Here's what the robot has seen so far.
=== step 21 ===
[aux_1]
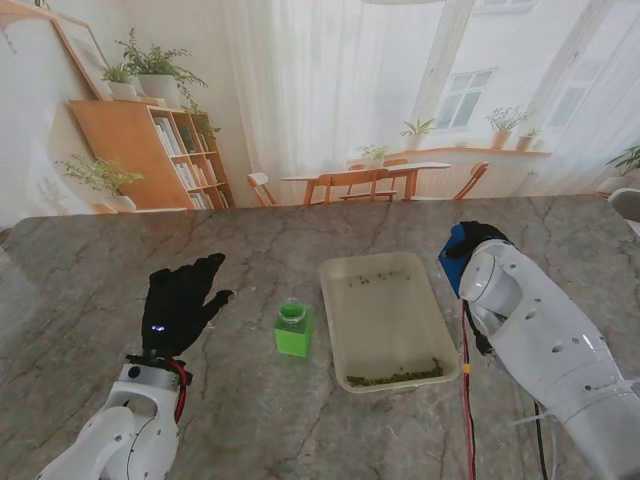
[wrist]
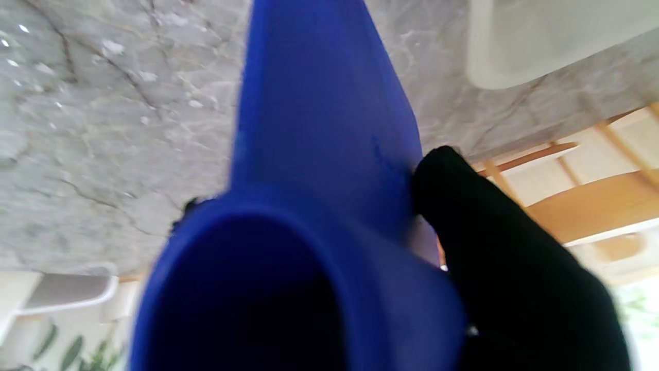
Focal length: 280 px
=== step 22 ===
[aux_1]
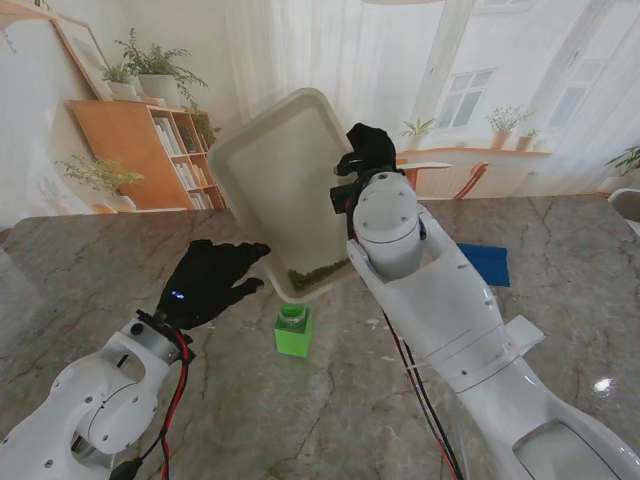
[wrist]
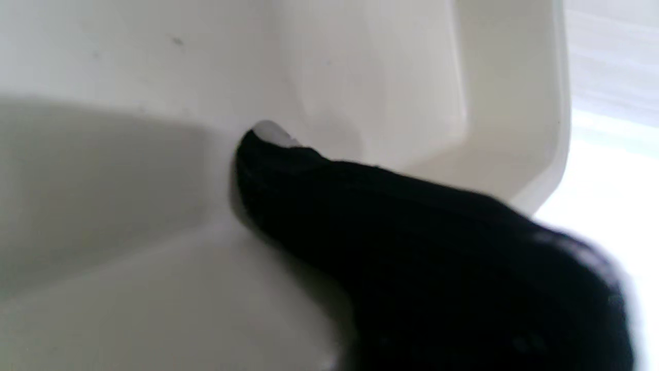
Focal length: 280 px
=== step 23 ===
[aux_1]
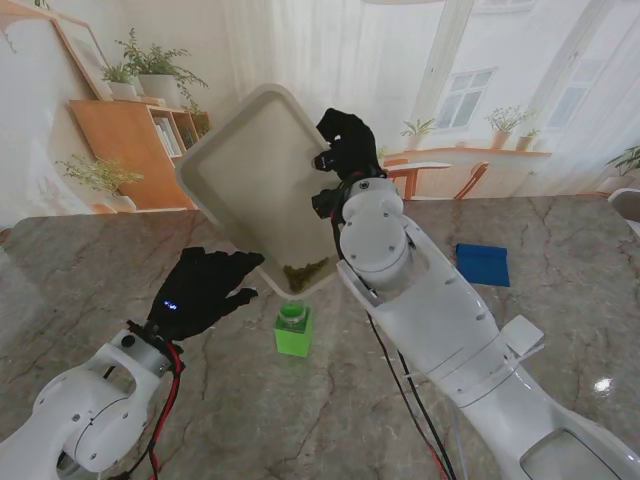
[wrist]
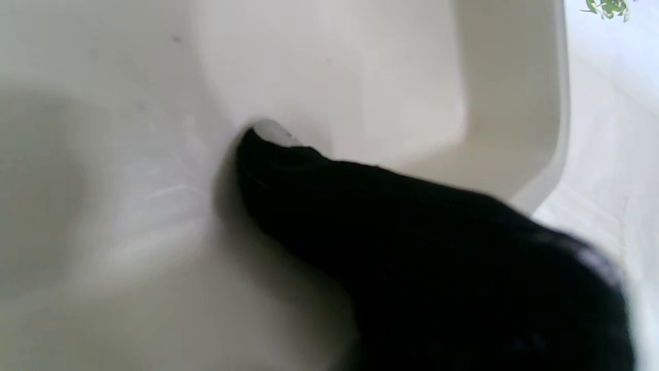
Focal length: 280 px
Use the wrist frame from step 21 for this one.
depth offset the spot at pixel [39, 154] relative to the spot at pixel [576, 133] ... -14.1 cm
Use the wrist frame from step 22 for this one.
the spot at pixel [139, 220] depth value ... 10.1 cm
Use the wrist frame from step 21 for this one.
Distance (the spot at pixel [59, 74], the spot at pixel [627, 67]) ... 41.8 cm
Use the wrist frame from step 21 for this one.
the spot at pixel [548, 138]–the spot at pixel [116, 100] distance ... 43.2 cm
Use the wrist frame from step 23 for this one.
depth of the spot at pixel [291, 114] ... 13.2 cm
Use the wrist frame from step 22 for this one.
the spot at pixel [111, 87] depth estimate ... 9.1 cm
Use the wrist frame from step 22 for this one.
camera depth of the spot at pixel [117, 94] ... 9.2 cm
